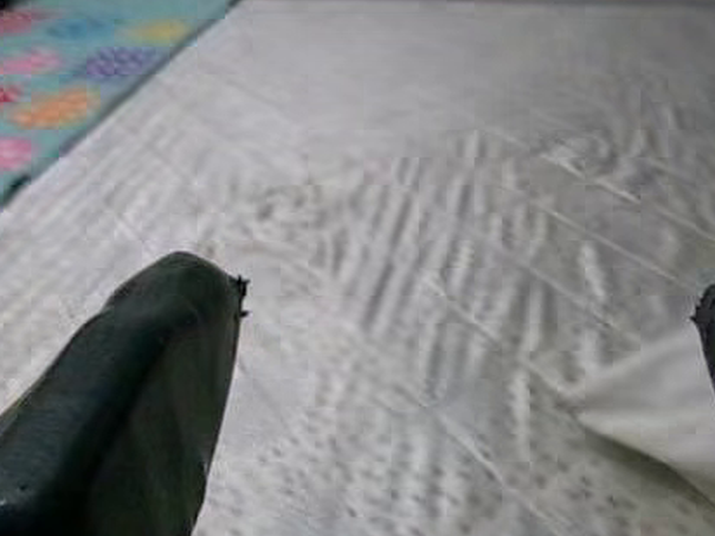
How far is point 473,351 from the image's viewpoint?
60.7 cm

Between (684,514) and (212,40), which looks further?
(212,40)

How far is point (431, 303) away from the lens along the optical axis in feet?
2.18

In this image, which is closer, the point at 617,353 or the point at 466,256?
the point at 617,353

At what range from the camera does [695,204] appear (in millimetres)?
772

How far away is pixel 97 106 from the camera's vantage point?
107.0 centimetres

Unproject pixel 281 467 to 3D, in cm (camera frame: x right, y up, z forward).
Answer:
(-5.4, -14.5, 52.7)

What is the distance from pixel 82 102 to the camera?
108.4cm

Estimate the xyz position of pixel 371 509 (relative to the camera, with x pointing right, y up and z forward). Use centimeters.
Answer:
(1.0, -16.5, 49.1)

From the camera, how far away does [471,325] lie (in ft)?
2.08

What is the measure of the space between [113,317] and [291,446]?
47.9 centimetres

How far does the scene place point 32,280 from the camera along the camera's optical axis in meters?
0.74

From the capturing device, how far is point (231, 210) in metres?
0.82

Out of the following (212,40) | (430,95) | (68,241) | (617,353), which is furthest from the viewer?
(212,40)

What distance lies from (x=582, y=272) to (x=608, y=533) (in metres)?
0.29

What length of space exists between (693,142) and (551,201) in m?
0.25

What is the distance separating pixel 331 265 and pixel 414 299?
0.332ft

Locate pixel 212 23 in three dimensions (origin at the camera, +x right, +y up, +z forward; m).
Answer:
(-0.267, 0.456, 1.352)

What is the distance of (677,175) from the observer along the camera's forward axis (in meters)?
0.82

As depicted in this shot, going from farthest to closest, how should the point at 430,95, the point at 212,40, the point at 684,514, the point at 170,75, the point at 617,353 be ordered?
the point at 212,40 > the point at 170,75 > the point at 430,95 > the point at 617,353 > the point at 684,514

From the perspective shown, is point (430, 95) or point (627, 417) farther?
point (430, 95)

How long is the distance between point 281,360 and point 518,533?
248mm

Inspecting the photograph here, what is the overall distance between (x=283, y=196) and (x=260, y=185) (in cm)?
4.2
